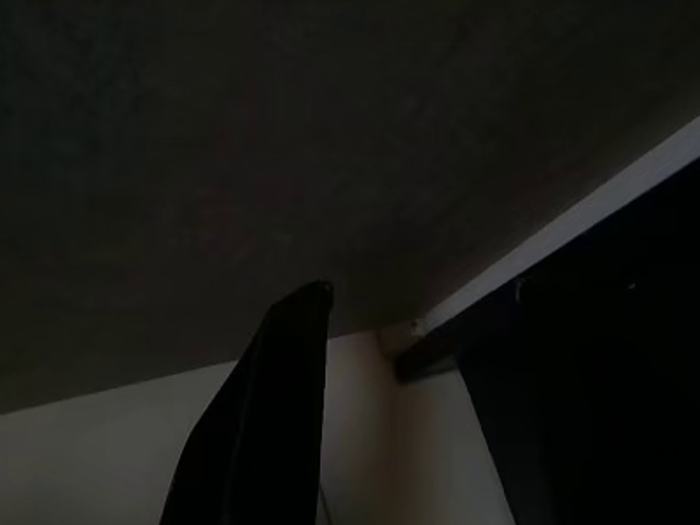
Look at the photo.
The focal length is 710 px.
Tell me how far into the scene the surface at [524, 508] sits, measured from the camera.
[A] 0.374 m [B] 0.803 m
B
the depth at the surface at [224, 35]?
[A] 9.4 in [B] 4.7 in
A
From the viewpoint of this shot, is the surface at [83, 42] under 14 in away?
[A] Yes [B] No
A
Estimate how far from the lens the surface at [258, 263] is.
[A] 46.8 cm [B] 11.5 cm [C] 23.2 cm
A
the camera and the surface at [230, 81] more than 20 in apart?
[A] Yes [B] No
B
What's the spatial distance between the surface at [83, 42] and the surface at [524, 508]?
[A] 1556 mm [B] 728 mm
B
